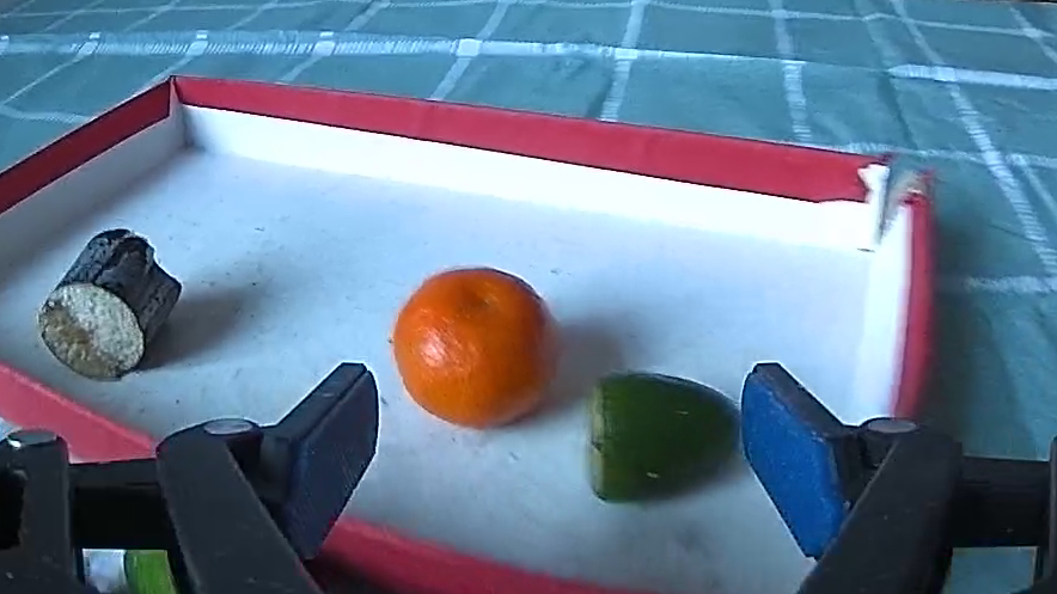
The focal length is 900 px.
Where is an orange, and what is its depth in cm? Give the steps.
Pixel: (474, 344)
Edge pixels: (392, 348), (554, 348)
Apparent span = 554 - 392 = 162 px
Actual span ≈ 4.2 cm
Distance from the camera = focal length * actual span / apparent span = 900 * 4.2 / 162 = 23.3 cm
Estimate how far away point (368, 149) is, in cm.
36.2
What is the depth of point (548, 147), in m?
0.337
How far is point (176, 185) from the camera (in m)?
0.362
